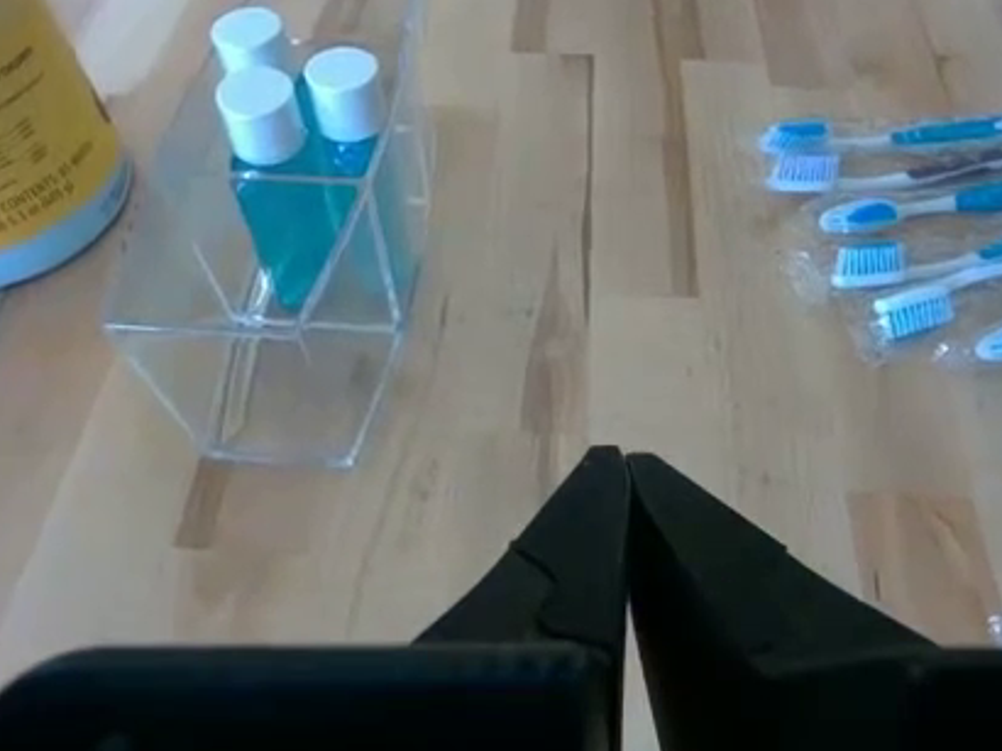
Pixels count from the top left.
**Which side border of the image, left or right, has more space between it and the white cap seen at <340, 69>?**
right

**Suppose a fan blew on the white cap seen at <340, 69> from the side that faces the centre of the picture. Which way would it get pushed, right or left?**
left

